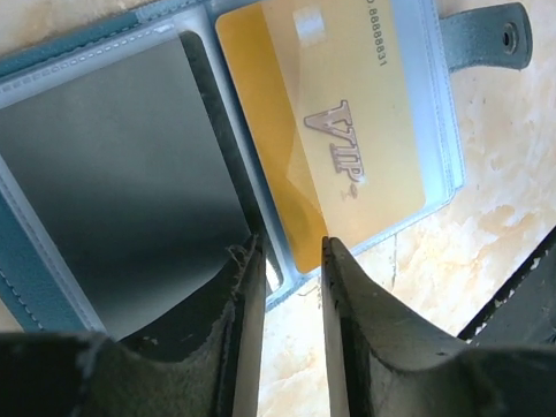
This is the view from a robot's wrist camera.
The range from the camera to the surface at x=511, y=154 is twenty-four centimetres.
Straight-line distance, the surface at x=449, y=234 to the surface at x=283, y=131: twelve centimetres.
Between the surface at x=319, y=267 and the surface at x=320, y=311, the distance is three centimetres.
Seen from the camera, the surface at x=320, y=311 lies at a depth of nineteen centimetres.
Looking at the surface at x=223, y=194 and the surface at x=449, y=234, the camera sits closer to the surface at x=223, y=194.
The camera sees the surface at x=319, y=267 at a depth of seventeen centimetres.
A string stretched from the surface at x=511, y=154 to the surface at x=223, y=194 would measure sixteen centimetres.
